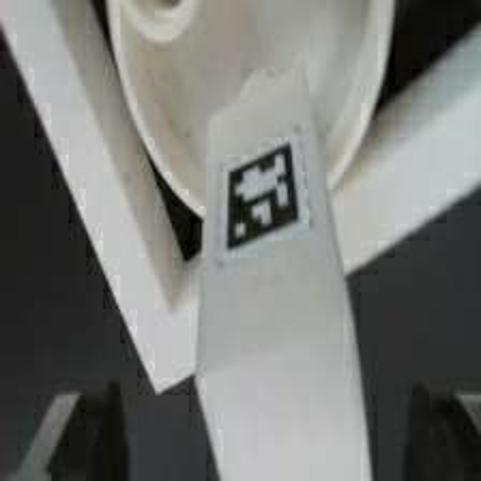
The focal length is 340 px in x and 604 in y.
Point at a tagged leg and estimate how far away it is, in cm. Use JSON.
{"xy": [267, 237], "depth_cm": 9.0}
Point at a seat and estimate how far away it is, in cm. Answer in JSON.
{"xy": [194, 65], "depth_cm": 14.8}
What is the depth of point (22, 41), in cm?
12.8
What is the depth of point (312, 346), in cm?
7.5
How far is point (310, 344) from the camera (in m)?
0.075
